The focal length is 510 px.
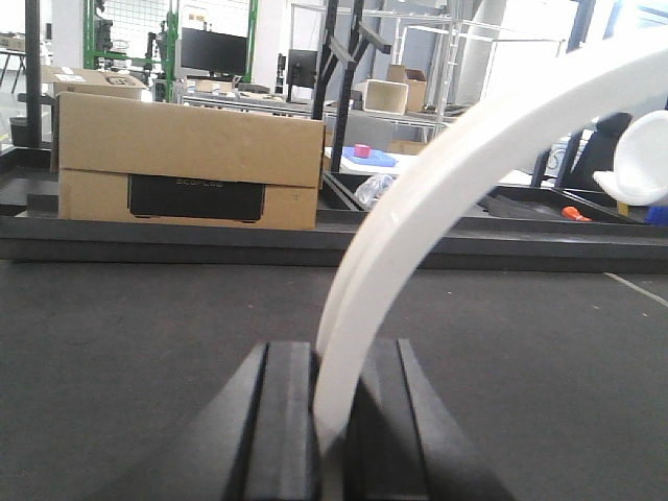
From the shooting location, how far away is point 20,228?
2.789 feet

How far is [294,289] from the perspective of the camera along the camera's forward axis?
36.13 inches

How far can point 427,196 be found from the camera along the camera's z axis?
0.087m

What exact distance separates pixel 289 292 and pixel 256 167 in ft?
0.786

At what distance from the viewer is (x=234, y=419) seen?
3.29 inches

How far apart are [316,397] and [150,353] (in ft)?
2.125

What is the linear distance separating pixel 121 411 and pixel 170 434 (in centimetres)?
6.7

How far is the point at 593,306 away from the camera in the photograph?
1026 millimetres

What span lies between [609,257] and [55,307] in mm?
1138

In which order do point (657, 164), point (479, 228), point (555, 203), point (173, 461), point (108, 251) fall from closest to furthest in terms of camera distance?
1. point (173, 461)
2. point (108, 251)
3. point (479, 228)
4. point (657, 164)
5. point (555, 203)

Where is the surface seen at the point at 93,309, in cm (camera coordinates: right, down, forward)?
(-33.2, 11.9, 76.7)

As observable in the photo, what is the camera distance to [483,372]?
0.749 metres

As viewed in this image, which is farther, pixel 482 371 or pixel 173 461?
pixel 482 371

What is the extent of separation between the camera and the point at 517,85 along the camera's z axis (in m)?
0.088

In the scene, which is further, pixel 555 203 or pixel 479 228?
pixel 555 203

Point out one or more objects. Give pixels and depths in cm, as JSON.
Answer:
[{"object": "curved pipe", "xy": [437, 176], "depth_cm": 8.7}]

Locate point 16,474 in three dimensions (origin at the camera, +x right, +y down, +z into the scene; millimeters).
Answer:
(-277, 225, 477)

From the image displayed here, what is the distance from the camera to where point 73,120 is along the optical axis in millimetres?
859
